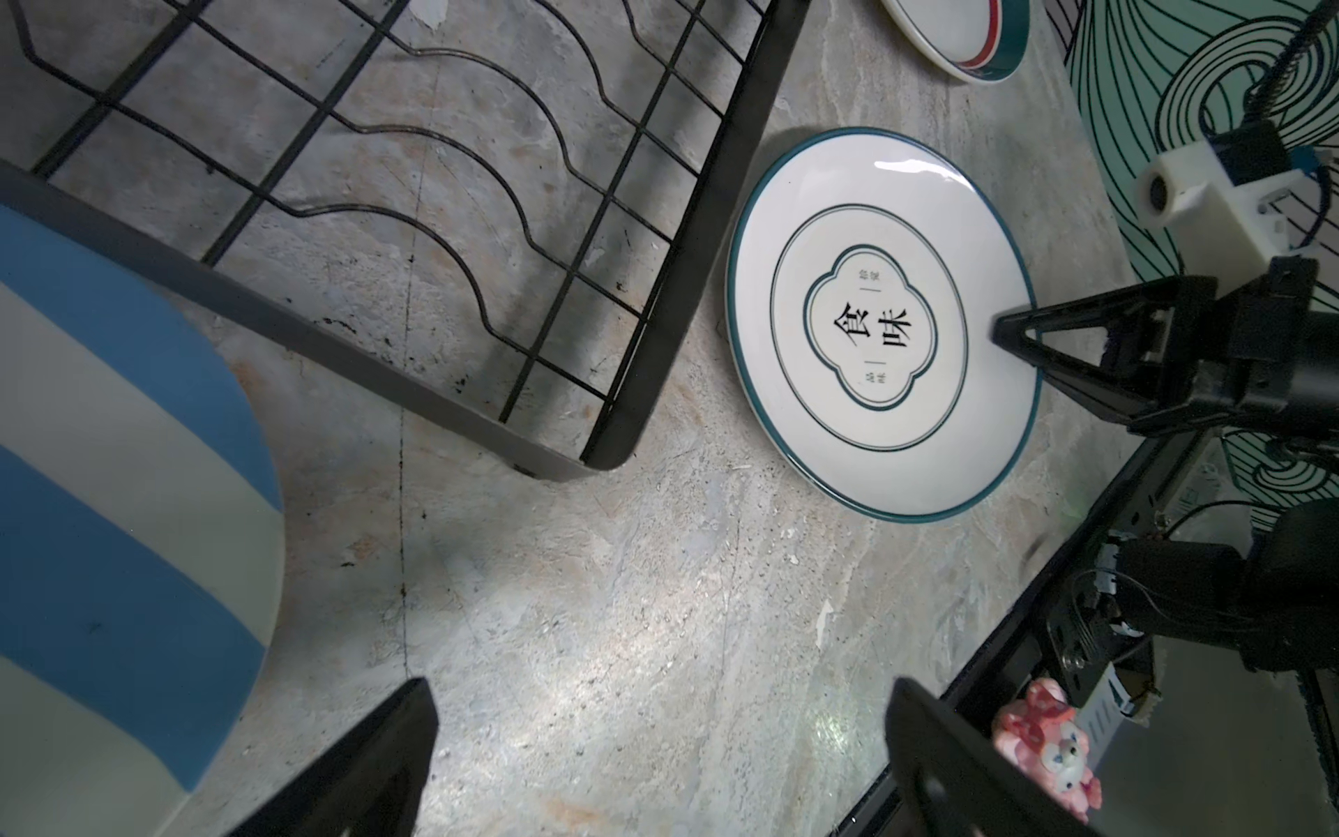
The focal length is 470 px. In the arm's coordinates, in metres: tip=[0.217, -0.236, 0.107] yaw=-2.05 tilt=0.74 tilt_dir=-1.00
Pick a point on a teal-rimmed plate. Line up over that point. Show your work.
Teal-rimmed plate: at (876, 266)
Spot straight below the gripper: (550, 608)
Gap right in the picture ≈ 0.182 m
Gap up in the picture ≈ 0.166 m
Picture right, in the arm's axes = (cos(yaw), sin(yaw)) = (cos(-2.05), sin(-2.05)) = (-0.461, -0.887)
Picture up, in the arm's axes = (-sin(yaw), cos(yaw)) = (0.887, -0.461)
Move = gap right × picture right + gap up × picture up = 0.182 × (-0.461, -0.887) + 0.166 × (0.887, -0.461) = (0.063, -0.238) m
New position = tip + move = (0.217, -0.236) + (0.063, -0.238) = (0.280, -0.474) m
Length of the move = √(0.063² + (-0.238)²) = 0.246 m
Lined up to begin with (within 0.02 m)? 0.246 ≥ 0.02, so no
